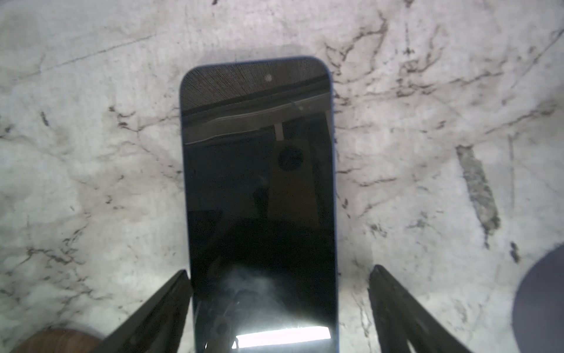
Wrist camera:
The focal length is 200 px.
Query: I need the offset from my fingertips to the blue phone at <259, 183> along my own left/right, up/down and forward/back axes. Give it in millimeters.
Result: 5 mm to the left / 41 mm up / 18 mm forward
